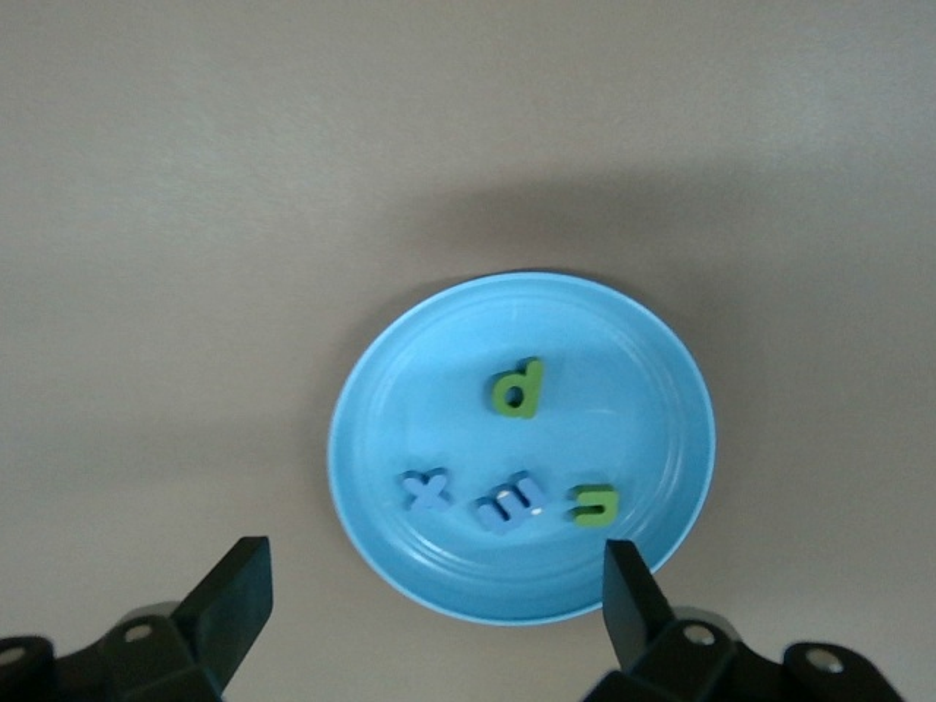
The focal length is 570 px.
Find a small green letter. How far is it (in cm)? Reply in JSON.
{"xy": [515, 395], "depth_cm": 30.4}
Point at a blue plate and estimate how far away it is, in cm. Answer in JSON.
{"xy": [622, 420], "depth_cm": 31.3}
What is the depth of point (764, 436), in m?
0.323
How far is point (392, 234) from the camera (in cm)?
28.4
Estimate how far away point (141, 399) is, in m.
0.303
